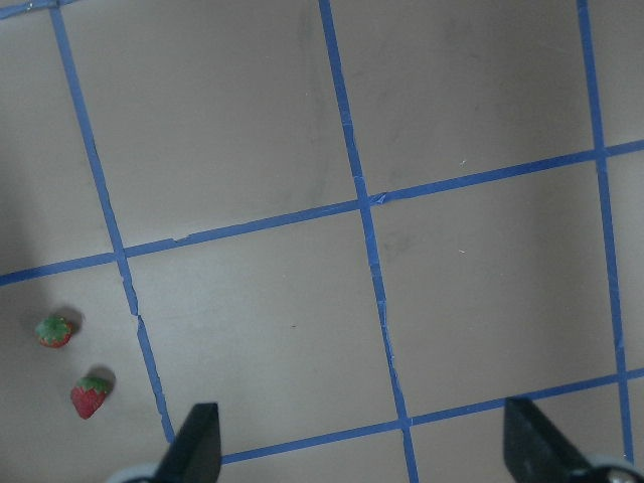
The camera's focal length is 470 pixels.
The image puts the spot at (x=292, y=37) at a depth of 419 mm.
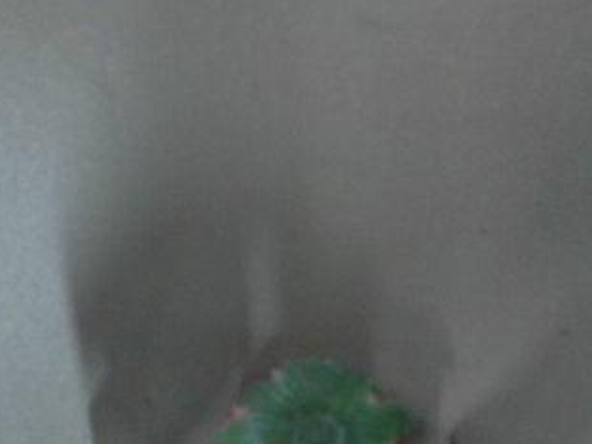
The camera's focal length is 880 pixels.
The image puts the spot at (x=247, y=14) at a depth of 134 mm.
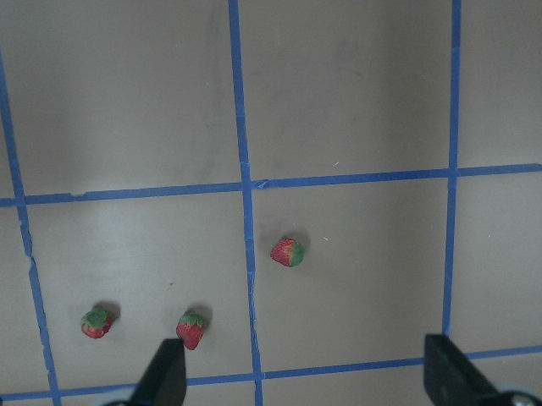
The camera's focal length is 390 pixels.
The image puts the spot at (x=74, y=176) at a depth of 411 mm.
